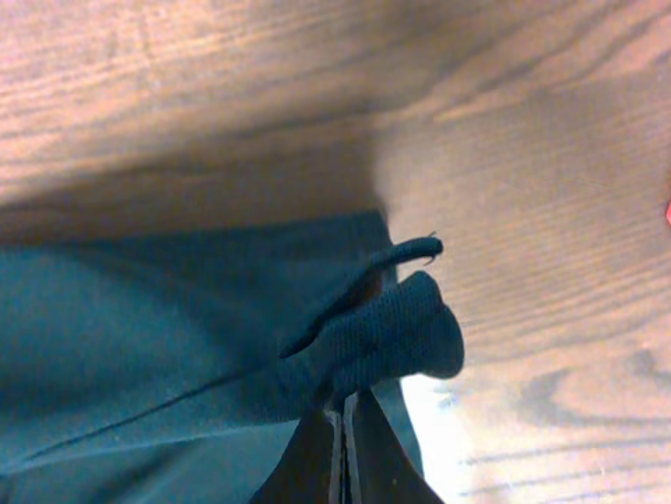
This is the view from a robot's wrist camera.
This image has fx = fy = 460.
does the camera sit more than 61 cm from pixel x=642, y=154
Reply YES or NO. NO.
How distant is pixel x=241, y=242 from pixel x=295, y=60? It's about 12.1 cm.
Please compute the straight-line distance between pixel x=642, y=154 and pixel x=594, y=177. The distance is about 3.4 cm.
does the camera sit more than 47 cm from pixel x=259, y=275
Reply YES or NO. NO.
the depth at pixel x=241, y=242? About 29.5 cm from the camera.
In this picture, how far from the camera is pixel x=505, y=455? I'd say 30.8 cm.
